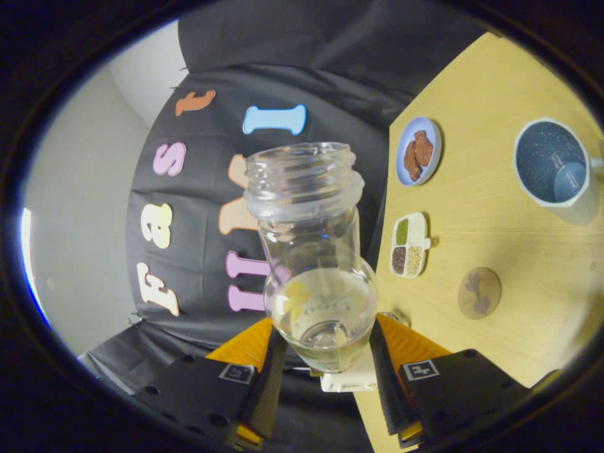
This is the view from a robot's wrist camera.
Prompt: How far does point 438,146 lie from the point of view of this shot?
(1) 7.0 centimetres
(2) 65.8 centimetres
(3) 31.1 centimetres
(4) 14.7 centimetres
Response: 3

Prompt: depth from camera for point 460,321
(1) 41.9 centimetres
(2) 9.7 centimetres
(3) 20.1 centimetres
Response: 3

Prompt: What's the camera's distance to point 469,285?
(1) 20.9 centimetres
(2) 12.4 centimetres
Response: 1

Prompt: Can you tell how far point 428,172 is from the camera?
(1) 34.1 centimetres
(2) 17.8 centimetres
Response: 1

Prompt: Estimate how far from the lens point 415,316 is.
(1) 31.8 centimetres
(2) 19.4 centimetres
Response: 1

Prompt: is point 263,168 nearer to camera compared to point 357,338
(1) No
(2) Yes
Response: 2

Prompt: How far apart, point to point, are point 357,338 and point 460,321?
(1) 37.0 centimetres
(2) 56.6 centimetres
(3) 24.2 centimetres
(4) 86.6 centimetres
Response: 3

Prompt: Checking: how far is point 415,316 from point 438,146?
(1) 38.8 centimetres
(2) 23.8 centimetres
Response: 1

